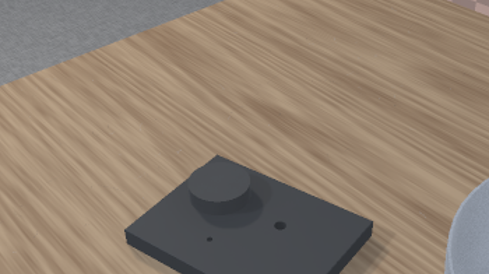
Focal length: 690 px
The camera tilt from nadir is 55 degrees.
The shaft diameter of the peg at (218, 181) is 5 centimeters.
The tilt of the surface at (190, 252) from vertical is 90 degrees.
